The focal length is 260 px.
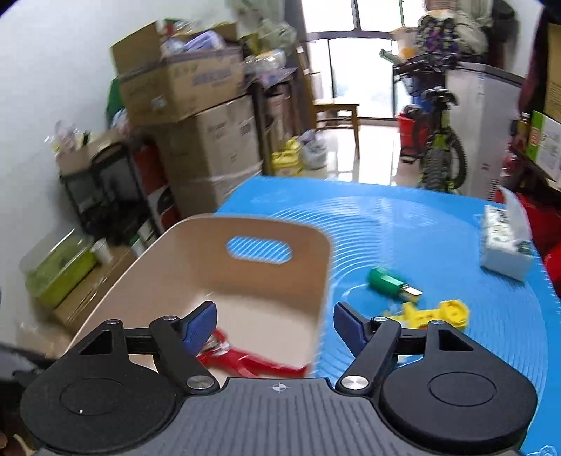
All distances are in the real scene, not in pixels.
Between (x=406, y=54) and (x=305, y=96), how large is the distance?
105.0 centimetres

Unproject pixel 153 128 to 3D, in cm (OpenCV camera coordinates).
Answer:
(-49.4, -46.9, 87.6)

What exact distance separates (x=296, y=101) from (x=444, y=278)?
5.994ft

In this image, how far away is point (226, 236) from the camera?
319mm

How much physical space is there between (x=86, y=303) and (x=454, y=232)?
1.041 metres

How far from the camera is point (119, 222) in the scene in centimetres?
90.5

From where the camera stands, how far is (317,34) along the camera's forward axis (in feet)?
6.678

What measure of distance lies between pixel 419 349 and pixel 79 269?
1.036m

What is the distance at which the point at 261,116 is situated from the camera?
3.813 feet

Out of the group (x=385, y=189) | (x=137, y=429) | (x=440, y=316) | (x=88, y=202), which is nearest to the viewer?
(x=137, y=429)

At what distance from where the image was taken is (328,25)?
208.1cm

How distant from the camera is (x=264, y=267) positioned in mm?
325

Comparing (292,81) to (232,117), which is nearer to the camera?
(232,117)

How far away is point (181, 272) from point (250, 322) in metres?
0.110

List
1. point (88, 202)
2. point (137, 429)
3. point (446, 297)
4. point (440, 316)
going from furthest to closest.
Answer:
point (88, 202) → point (446, 297) → point (440, 316) → point (137, 429)

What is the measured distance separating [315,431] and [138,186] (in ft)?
3.666

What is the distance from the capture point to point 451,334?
0.075m

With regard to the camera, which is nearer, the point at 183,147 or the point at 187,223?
the point at 187,223

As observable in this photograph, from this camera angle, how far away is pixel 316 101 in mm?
1765

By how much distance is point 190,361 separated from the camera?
0.066 m

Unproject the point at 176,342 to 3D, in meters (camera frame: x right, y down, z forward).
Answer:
(-0.033, 0.031, 0.075)

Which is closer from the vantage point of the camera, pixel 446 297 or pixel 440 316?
pixel 440 316

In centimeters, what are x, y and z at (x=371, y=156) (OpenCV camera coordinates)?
(74.4, -72.7, 192.6)
